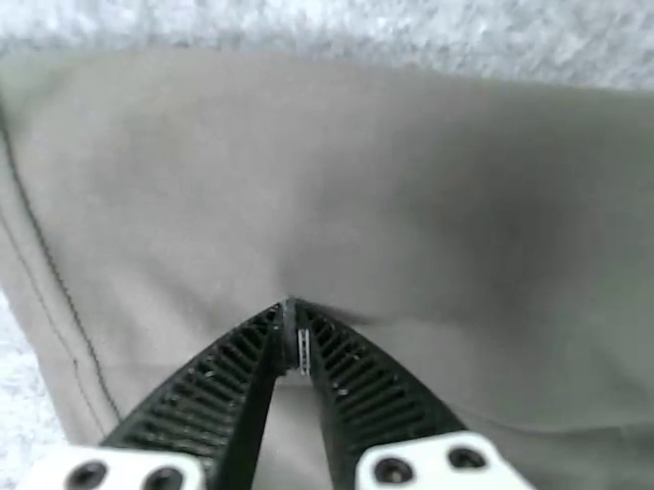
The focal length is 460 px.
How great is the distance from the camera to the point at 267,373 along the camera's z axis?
0.125 meters

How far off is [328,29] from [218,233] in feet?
0.212

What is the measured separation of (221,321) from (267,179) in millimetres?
49

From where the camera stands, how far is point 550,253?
0.138 m

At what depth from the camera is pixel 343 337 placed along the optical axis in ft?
0.418

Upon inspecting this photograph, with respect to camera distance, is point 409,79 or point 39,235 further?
point 39,235

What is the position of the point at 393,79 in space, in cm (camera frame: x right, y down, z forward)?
(1.8, -3.7, 10.8)

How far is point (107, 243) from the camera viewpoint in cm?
13.8

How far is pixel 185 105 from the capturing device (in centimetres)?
11.4

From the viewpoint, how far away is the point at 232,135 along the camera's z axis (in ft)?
0.399

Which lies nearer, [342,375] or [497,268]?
[342,375]

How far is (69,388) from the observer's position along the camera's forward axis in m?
0.149

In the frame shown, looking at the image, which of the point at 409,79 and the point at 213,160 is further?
the point at 213,160

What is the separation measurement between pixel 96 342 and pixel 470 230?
0.122 m

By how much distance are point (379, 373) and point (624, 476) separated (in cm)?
11.8

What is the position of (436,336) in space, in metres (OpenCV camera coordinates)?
(0.039, 0.031, 0.148)

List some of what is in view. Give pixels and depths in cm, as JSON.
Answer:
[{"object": "flat cloth", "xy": [359, 174], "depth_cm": 13.1}]

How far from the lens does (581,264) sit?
0.139m
